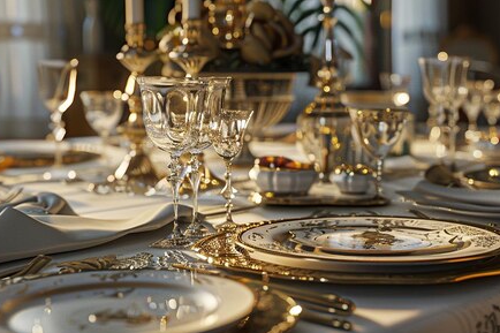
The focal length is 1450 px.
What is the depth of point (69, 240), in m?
1.533
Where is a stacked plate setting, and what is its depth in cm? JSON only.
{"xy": [106, 313], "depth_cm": 123.5}
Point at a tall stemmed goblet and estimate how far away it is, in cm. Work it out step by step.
Location: (171, 133)
Opposite edges: (168, 78), (175, 246)
Apparent span = sqrt((175 - 168)**2 + (246 - 78)**2) = 168 px
Real span ~ 17.7 cm
Depth = focal length * real span / apparent span = 1450 * 17.7 / 168 = 152.8 cm
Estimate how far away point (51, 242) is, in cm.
151.3
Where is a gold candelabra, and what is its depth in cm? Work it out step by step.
Location: (134, 126)
Opposite edges: (134, 193), (135, 23)
Apparent span = sqrt((135 - 134)**2 + (193 - 23)**2) = 170 px
Real span ~ 24.5 cm
Depth = focal length * real span / apparent span = 1450 * 24.5 / 170 = 209.0 cm
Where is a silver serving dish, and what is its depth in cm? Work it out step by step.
Location: (282, 176)
Opposite edges: (250, 172), (316, 180)
Apparent span = sqrt((316 - 250)**2 + (180 - 172)**2) = 66 px
Real span ~ 8.7 cm
Depth = focal length * real span / apparent span = 1450 * 8.7 / 66 = 191.1 cm
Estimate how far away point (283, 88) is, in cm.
225.9
